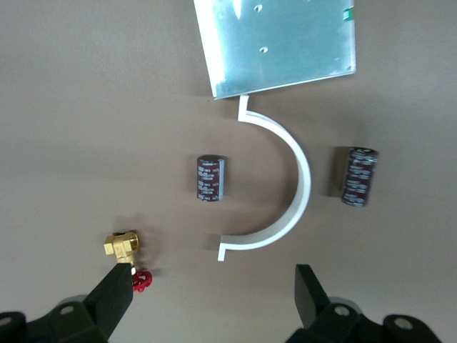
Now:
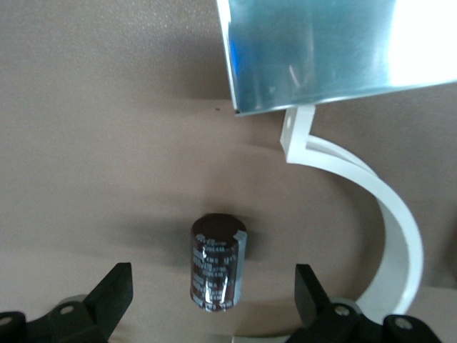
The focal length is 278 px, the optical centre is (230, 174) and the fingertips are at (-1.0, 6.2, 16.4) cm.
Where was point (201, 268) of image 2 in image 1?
[202, 176]
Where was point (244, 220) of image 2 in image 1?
[222, 156]
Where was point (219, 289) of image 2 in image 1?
[211, 187]
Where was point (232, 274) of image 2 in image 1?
[217, 179]
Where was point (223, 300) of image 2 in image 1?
[213, 194]
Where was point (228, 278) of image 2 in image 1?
[215, 181]
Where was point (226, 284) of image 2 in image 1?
[214, 184]
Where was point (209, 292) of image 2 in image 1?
[206, 189]
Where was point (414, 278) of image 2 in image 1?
[306, 192]
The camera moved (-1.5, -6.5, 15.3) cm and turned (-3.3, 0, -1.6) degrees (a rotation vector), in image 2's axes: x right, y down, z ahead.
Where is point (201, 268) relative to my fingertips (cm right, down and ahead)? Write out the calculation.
Same point in image 1: (202, 176)
Lens distortion: small
Without the rotation = (202, 176) rotated by (3.3, 0, 1.6) degrees = (202, 159)
Disparity in y = 159 - 268 = -109 px
Pixels from centre = 159 - 174 = -15 px
Depth = (focal length · move down - pixels from centre · move ahead) / disparity = (278 · (-6.5) - (-15) · 15.3) / (-109) = (-1807 - (-229.5)) / (-109) = -1577.5 / (-109) = 14.5 cm
Right of the camera = (x - centre x) · depth / focal length = (201 - 230) · 14.5 / 278 = -1.5 cm
Down from the camera = (y - centre y) · depth / focal length = (268 - 174) · 14.5 / 278 = 4.9 cm
From the fingertips = (right, down, depth) - fingertips = (-1.5, 4.9, 14.5) - (-1.0, 6.2, 16.4) = (-0.5, -1.3, -1.9) cm
Between the fingers? maybe
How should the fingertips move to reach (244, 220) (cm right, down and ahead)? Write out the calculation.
Same point in image 1: (222, 156)
Lens distortion: small
Without the rotation = (222, 156) rotated by (3.3, 0, 1.6) degrees = (223, 140)
Disparity in y = 140 - 220 = -80 px
Pixels from centre = 140 - 174 = -34 px
Depth = (focal length · move down - pixels from centre · move ahead) / disparity = (278 · (-6.5) - (-34) · 15.3) / (-80) = (-1807 - (-520.2)) / (-80) = -1286.8 / (-80) = 16.1 cm
Right of the camera = (x - centre x) · depth / focal length = (244 - 230) · 16.1 / 278 = 0.8 cm
Down from the camera = (y - centre y) · depth / focal length = (220 - 174) · 16.1 / 278 = 2.7 cm
From the fingertips = (right, down, depth) - fingertips = (0.8, 2.7, 16.1) - (-1.0, 6.2, 16.4) = (1.8, -3.5, -0.3) cm
Between the fingers? no
